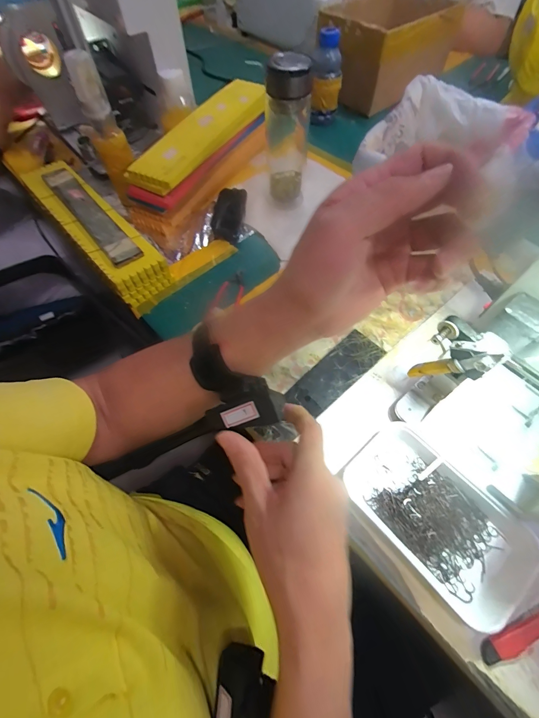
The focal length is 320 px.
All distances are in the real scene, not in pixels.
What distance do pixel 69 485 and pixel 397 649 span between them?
0.563 meters

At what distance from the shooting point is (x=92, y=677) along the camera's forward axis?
18.3cm

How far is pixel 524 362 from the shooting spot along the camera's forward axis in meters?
0.370

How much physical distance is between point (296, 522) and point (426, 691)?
0.463 metres

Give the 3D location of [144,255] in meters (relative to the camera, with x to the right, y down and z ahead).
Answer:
(-0.187, -0.155, 0.470)

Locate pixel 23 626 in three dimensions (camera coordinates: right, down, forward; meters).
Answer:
(-0.131, 0.143, 0.170)

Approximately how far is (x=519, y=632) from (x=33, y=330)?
1.134 m

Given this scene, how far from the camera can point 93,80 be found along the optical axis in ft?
1.590

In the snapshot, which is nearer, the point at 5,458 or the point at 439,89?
the point at 5,458

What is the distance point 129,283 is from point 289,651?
1.448 feet

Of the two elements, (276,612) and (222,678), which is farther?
(222,678)

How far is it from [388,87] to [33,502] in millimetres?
1061

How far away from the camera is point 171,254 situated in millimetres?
549

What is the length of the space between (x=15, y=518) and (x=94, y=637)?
8.7 centimetres

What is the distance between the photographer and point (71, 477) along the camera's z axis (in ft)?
0.841

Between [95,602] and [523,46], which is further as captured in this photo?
[523,46]

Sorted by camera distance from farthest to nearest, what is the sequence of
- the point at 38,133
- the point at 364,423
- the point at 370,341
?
1. the point at 38,133
2. the point at 370,341
3. the point at 364,423

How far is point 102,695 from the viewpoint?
0.182 meters

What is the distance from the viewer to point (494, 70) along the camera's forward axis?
855 mm

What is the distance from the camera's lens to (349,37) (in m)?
0.711

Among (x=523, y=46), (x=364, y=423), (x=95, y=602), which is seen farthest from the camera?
(x=523, y=46)

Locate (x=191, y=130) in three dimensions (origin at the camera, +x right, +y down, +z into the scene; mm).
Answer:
(-138, -411, 561)

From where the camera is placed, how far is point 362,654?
51.8 cm
